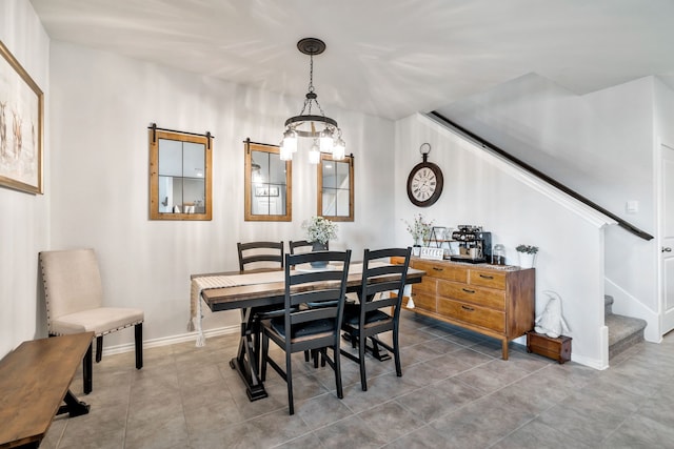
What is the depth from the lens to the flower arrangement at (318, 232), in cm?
269.8
